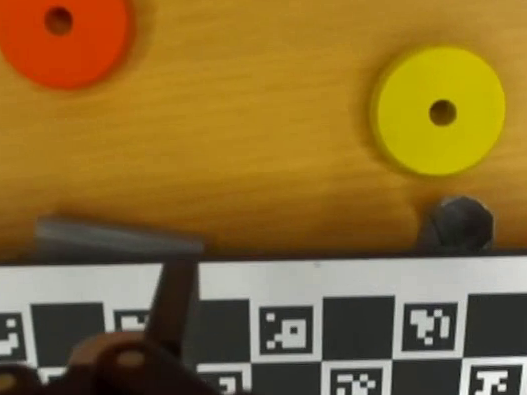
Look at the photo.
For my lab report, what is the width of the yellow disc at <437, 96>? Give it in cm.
The estimated width of the yellow disc at <437, 96> is 4 cm.

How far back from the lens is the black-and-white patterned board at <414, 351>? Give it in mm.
Relative to the camera, the black-and-white patterned board at <414, 351> sits at a depth of 208 mm.

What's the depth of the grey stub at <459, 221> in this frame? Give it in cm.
The range from the camera to the grey stub at <459, 221> is 21 cm.

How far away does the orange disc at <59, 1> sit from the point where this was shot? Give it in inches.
In camera coordinates, the orange disc at <59, 1> has a depth of 8 in.

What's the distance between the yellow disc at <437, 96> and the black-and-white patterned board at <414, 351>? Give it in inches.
Measured in 3D, the distance from the yellow disc at <437, 96> to the black-and-white patterned board at <414, 351> is 3 in.

